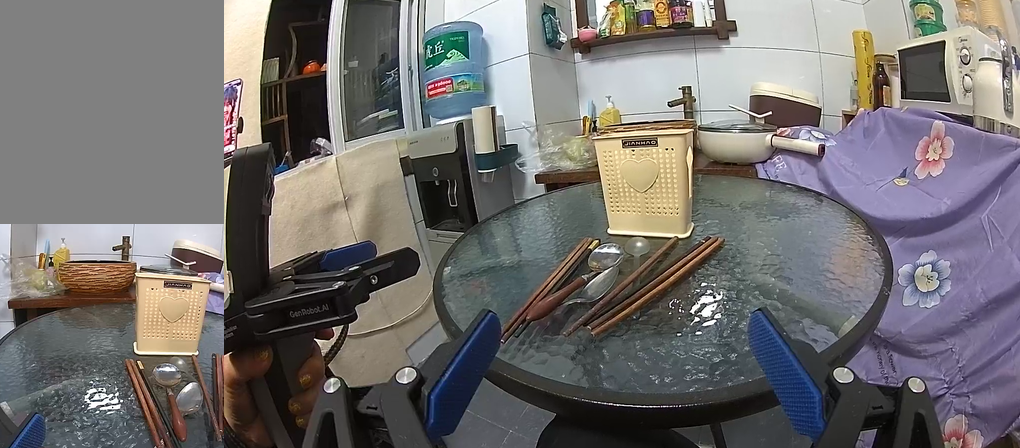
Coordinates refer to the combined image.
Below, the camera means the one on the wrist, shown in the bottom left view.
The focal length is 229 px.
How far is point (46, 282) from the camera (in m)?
0.937
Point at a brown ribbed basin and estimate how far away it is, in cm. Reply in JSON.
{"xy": [97, 276], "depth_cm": 93.0}
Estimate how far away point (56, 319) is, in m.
0.656
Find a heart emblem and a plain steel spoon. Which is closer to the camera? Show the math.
Heart emblem: pixel (170, 313), depth ≈ 42.3 cm
Plain steel spoon: pixel (190, 399), depth ≈ 30.0 cm
Depths: 30.0 < 42.3
Closer to the camera: plain steel spoon
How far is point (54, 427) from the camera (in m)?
0.254
